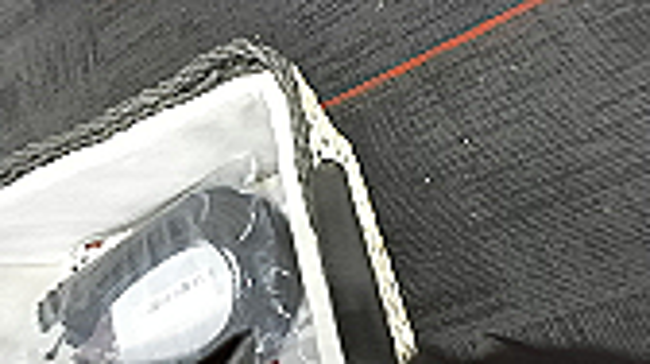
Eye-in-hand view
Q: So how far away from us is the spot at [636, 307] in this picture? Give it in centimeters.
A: That's 23.9 cm.
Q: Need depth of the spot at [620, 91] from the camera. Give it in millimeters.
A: 269 mm or so.
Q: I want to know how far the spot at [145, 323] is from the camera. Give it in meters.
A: That's 0.293 m.
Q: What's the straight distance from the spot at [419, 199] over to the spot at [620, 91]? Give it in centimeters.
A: About 17.9 cm.
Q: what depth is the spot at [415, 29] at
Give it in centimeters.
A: Its depth is about 33.7 cm.
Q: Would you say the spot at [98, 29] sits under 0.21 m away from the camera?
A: no
